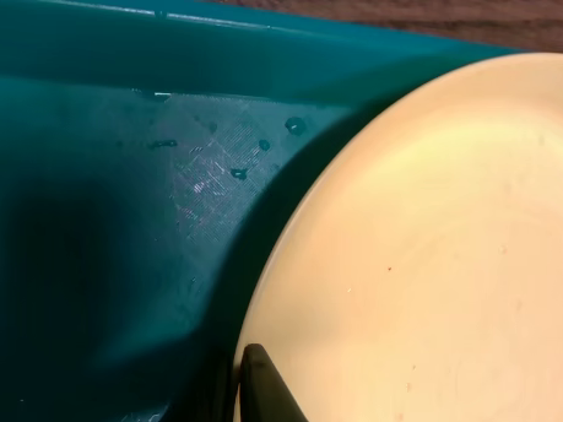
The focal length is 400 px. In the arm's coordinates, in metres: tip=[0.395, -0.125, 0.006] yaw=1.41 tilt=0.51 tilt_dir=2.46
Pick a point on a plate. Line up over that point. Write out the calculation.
Plate: pixel (454, 270)
Spot straight below the gripper: (222, 350)
Error right in the image ~ 0.072 m
Error up in the image ~ 0.019 m
Image right, in the arm's axes = (cos(yaw), sin(yaw)) = (cos(1.41), sin(1.41)) = (0.160, 0.987)
Image up, in the arm's axes = (-sin(yaw), cos(yaw)) = (-0.987, 0.160)
Move = error right * image right + error up * image up = 0.072 * (0.160, 0.987) + 0.019 * (-0.987, 0.160) = (-0.007, 0.074) m
Target = tip + move = (0.395, -0.125) + (-0.007, 0.074) = (0.388, -0.051) m
Distance to move = sqrt((-0.007)**2 + 0.074**2) = 0.074 m
Lined up already (within 0.02 m)? 0.074 >= 0.02, so no
